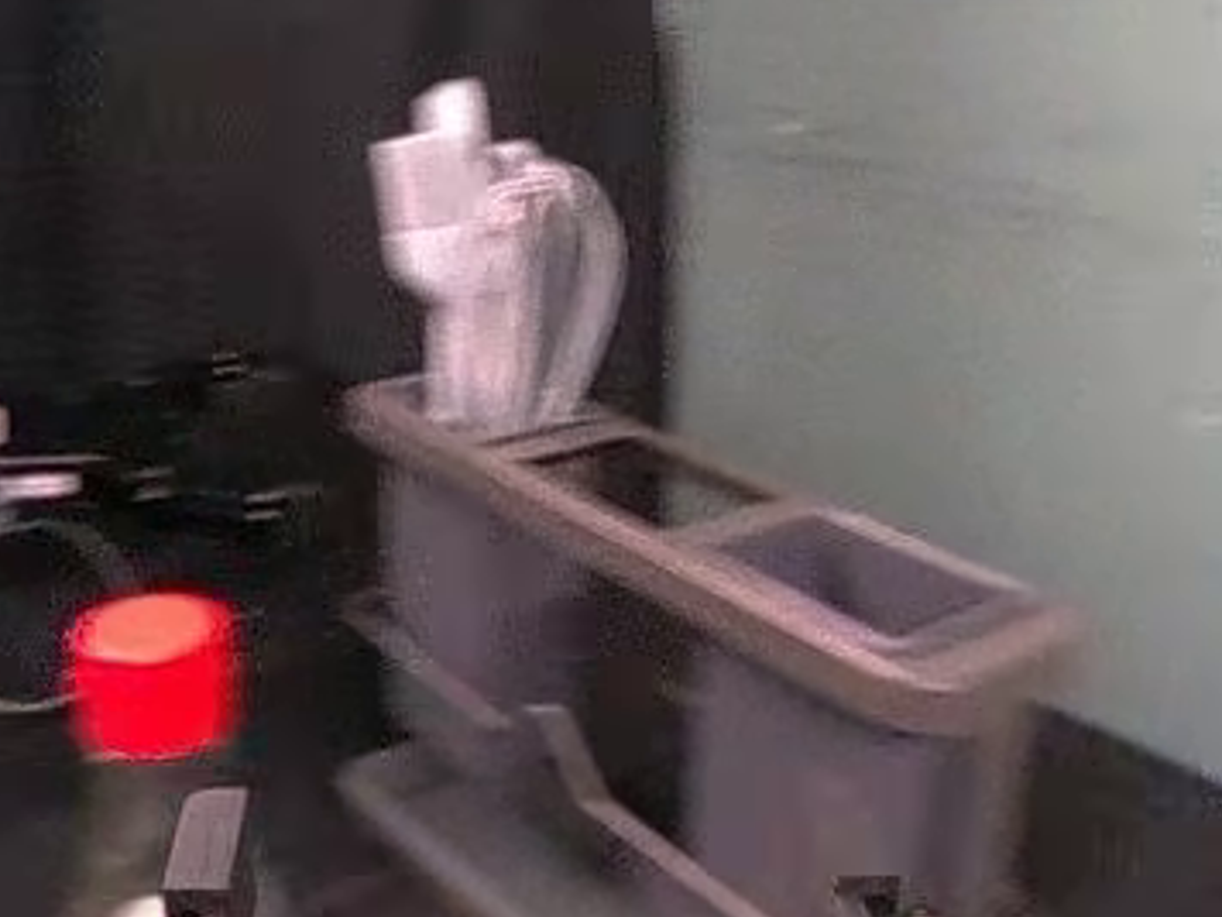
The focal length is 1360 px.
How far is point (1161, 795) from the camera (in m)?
0.509
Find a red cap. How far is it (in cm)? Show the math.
Pixel: (145, 654)
Opposite edges: (66, 676), (235, 676)
Apparent size = 235 − 66 = 169 px
Real size ≈ 3.3 cm
Distance = focal length × real size ÷ apparent size = 1360 × 3.3 ÷ 169 = 26.6 cm
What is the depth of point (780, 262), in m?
1.023
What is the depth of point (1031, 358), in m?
0.869
